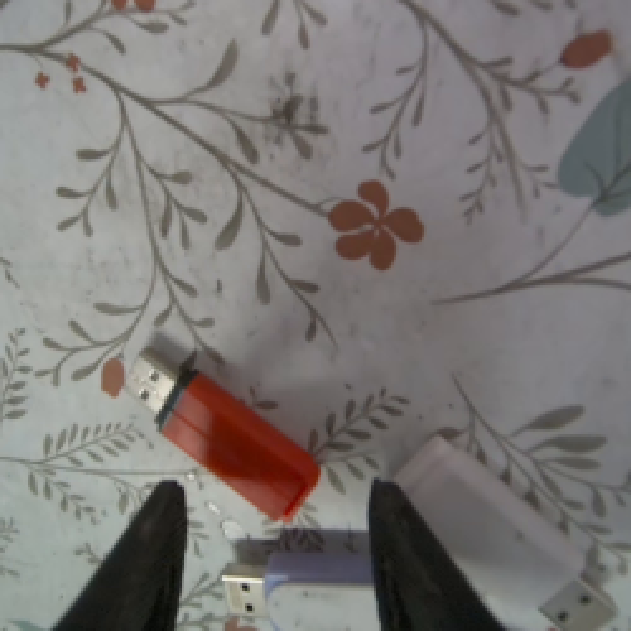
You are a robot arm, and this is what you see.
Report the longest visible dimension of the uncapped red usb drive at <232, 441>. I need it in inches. Maybe 2.1 inches.
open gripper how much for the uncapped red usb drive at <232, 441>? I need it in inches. It's about 0.7 inches across.
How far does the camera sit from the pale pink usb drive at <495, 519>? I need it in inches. Maybe 3.5 inches.
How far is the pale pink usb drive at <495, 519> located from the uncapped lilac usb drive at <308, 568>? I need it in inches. Roughly 1.8 inches.
